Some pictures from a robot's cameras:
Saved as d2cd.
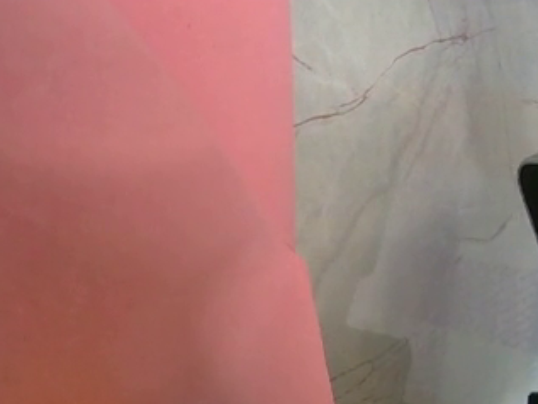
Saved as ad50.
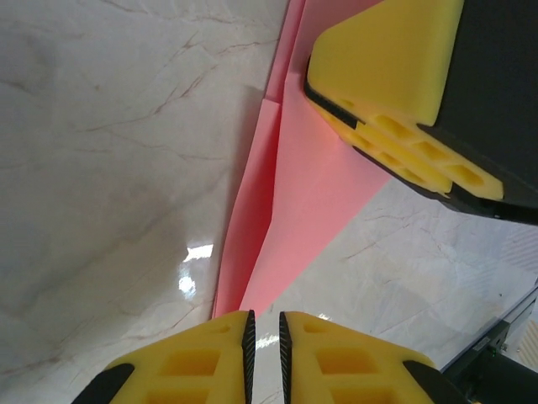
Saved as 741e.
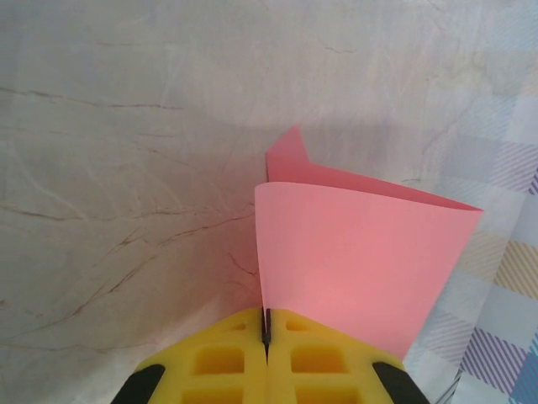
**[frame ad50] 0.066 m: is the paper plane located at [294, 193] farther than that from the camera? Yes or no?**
Yes.

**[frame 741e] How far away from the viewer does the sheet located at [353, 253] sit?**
0.117 m.

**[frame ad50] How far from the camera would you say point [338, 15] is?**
0.115 m.

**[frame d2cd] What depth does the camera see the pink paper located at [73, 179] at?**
0.072 m.

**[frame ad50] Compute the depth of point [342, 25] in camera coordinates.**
0.088 m.

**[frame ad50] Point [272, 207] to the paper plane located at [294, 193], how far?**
0.011 m.

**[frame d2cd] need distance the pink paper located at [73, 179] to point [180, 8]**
0.025 m.

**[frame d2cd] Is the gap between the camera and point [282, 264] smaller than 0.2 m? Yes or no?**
Yes.

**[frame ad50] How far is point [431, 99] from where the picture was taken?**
0.072 m.

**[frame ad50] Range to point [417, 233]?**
0.205 m.

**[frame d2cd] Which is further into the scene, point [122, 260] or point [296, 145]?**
Point [296, 145].

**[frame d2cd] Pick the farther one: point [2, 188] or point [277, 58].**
Point [277, 58].

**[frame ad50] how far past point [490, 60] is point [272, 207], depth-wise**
0.052 m.

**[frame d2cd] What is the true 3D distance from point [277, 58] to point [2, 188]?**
0.046 m.

